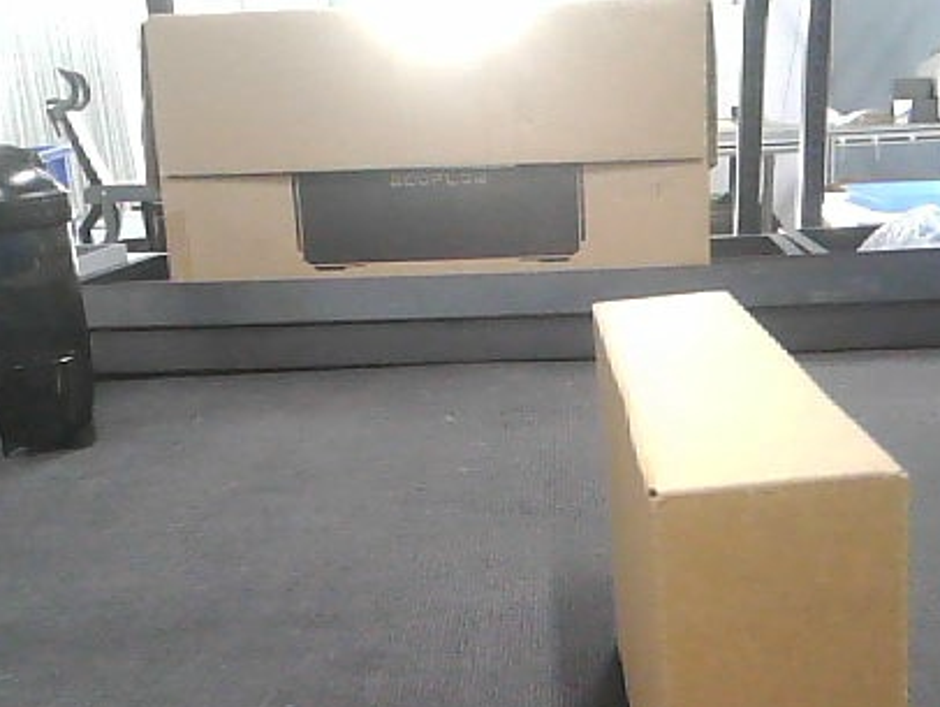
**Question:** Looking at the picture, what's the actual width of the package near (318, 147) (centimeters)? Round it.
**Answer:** Around 17 cm across.

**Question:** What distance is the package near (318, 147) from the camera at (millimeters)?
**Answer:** Depth: 965 mm.

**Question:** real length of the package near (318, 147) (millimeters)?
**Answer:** That's around 467 mm.

